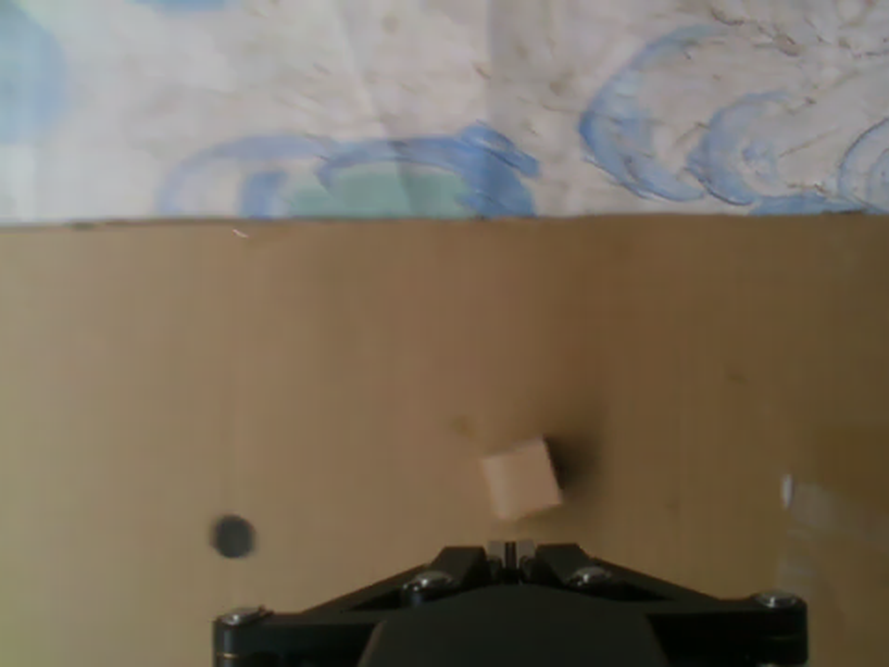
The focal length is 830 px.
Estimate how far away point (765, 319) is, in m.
0.408
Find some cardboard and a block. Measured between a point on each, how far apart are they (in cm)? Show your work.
Cardboard: pixel (275, 373), depth ≈ 39.5 cm
Block: pixel (517, 469), depth ≈ 37.1 cm
Difference across the image ≈ 12.2 cm
Depth difference = 39.5 - 37.1 = 2.4 cm
Straight-line distance = sqrt(difference across the image^2 + depth difference^2) = sqrt(12.2^2 + 2.4^2) = 12.4 cm
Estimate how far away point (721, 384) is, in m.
0.405
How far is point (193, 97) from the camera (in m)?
0.400
